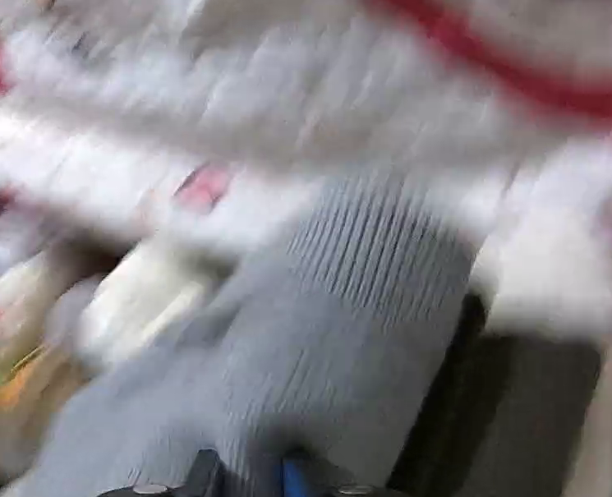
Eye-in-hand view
Is the distance from the camera to pixel (595,196) smaller than the distance from the camera to the grey garment @ (318,323)? True or false? False.
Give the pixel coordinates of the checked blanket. Not in the image.
